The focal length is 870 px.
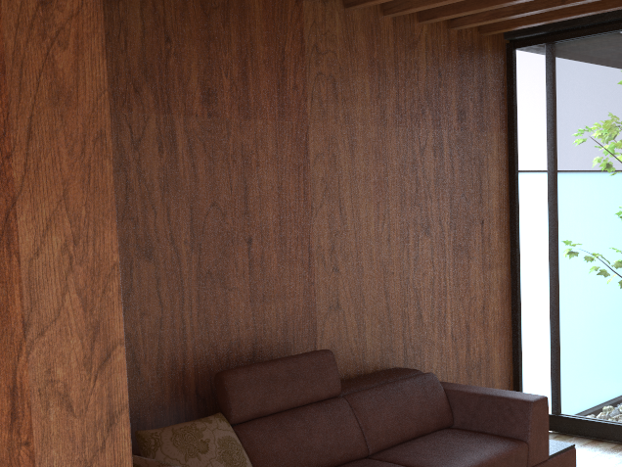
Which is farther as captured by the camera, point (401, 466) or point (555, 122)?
point (555, 122)

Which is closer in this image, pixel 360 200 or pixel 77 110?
pixel 77 110

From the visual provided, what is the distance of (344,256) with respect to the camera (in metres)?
4.12

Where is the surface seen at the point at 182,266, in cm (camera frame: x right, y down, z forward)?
(-51, 13, 344)

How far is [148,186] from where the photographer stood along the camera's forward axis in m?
3.33

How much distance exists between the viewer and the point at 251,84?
3.71 m

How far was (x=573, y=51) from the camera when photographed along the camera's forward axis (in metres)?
4.85

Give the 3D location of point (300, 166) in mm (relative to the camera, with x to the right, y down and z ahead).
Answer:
(-46, -296, 3917)

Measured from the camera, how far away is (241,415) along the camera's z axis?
10.9ft

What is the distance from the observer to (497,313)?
507cm

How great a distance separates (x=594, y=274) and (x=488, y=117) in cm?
106

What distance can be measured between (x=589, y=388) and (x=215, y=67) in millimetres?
2811

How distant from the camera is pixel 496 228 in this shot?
16.6ft

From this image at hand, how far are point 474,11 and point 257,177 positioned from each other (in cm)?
146

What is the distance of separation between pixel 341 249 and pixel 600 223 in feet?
5.25

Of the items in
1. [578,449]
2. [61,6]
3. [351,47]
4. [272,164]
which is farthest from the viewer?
[578,449]

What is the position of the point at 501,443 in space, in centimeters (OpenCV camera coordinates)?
(83, 92, 374)

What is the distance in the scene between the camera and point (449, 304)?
15.5 feet

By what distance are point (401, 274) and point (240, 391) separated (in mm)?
1377

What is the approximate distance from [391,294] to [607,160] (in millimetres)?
1438

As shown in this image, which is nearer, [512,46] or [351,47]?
[351,47]

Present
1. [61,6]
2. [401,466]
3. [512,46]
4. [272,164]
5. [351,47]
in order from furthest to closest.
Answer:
[512,46], [351,47], [272,164], [401,466], [61,6]

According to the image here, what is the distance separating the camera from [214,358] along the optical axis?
3.55 metres
